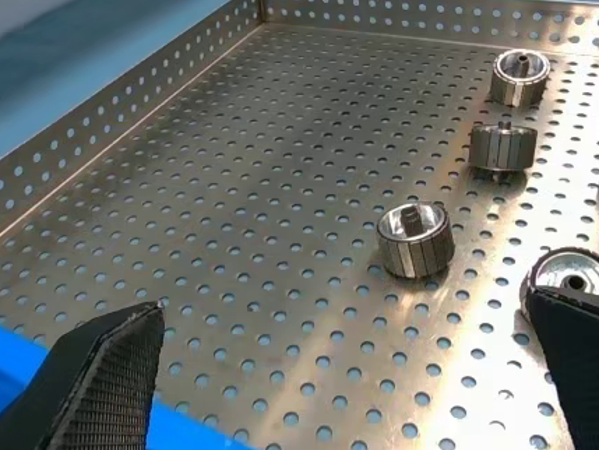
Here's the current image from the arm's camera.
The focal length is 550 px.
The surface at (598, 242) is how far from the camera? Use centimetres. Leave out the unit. 28.2
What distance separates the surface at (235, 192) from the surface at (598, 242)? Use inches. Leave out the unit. 8.0
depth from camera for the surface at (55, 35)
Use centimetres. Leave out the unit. 51.5
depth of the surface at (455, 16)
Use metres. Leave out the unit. 0.447
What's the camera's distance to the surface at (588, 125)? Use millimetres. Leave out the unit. 356
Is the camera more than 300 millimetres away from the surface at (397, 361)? No
